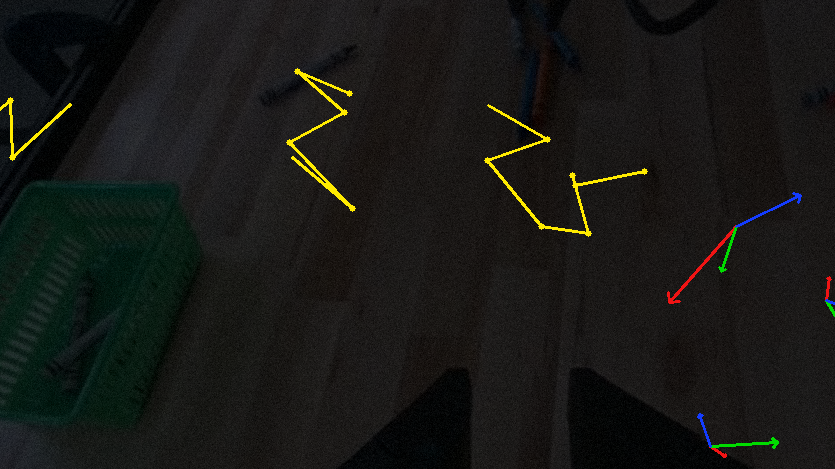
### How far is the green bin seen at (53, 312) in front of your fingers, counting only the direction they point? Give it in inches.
approximately 9.9 in

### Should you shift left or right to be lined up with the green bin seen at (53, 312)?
left

